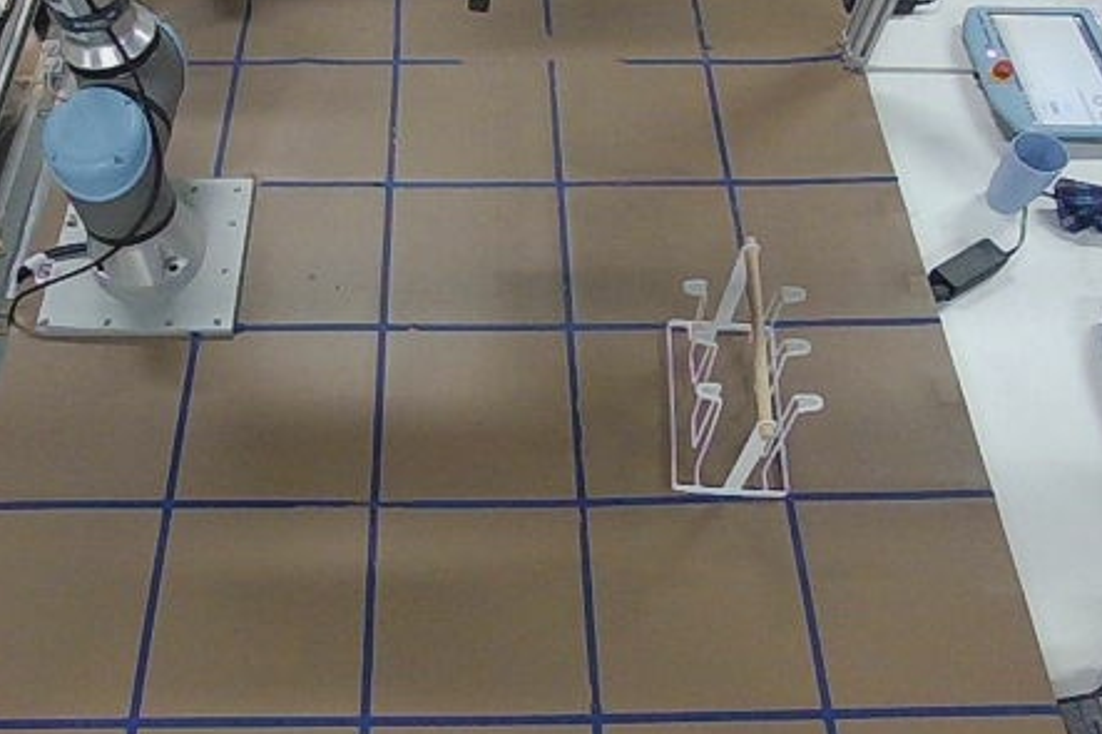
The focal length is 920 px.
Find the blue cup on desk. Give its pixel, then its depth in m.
(1036, 157), 1.312 m
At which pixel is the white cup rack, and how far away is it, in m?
(732, 416), 1.108 m
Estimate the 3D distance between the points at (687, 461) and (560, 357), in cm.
20.3
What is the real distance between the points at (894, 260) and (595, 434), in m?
0.485
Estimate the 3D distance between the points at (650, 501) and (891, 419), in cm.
31.8
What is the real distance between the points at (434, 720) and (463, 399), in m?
0.376
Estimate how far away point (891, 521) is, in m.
1.044
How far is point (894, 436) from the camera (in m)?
1.094
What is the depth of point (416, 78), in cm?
140.1
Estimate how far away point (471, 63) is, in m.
1.424
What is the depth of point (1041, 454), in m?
1.168
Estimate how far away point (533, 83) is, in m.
1.394
